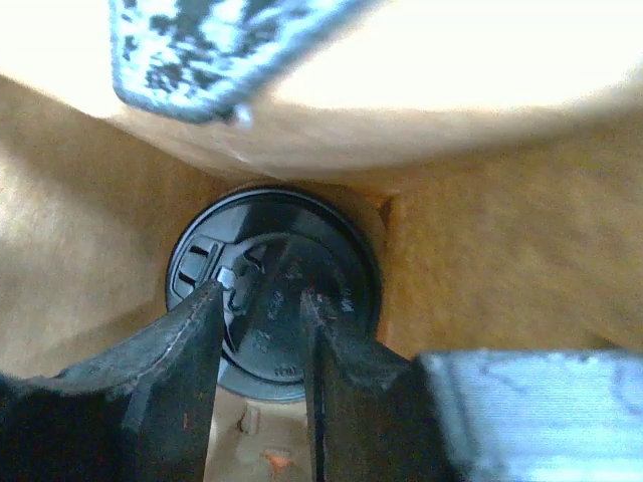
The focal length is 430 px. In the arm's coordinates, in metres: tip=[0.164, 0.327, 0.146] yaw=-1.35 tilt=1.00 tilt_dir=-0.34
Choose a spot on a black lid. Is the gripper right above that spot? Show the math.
Black lid: at (271, 241)
Where the gripper would land: (202, 275)
Error right in the picture ≈ 0.021 m
Error up in the picture ≈ 0.015 m
Picture right, in the arm's axes = (cos(yaw), sin(yaw)) = (cos(-1.35), sin(-1.35)) = (0.219, -0.976)
Picture up, in the arm's axes = (-sin(yaw), cos(yaw)) = (0.976, 0.219)
Move = error right * picture right + error up * picture up = 0.021 * (0.219, -0.976) + 0.015 * (0.976, 0.219) = (0.019, -0.017) m
Goal = tip + move = (0.164, 0.327) + (0.019, -0.017) = (0.183, 0.310) m
Length of the move = sqrt(0.019^2 + (-0.017)^2) = 0.025 m
Lined up (within 0.02 m)? 0.025 >= 0.02, so no
